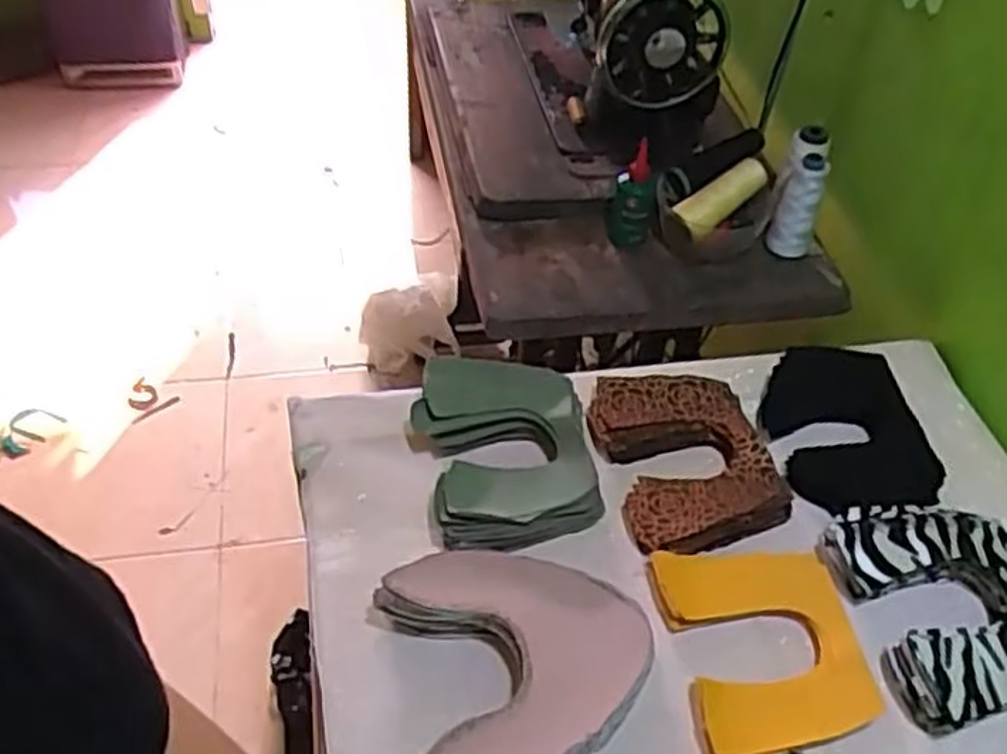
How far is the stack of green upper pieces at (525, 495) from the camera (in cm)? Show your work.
Endpoints: (410, 443), (586, 443)
Actual size ≈ 14.2 cm
Size in pixels = 586 - 410 = 176 px
Focal length ≈ 940 px
Distance from the camera = focal length × actual size / size in pixels = 940 × 14.2 / 176 = 75.8 cm
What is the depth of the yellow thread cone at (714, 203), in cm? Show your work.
Endpoints: (683, 224), (767, 170)
Actual size ≈ 10.5 cm
Size in pixels = √((767 - 683)² + (224 - 170)²) = 100 px
Distance from the camera = focal length × actual size / size in pixels = 940 × 10.5 / 100 = 98.7 cm
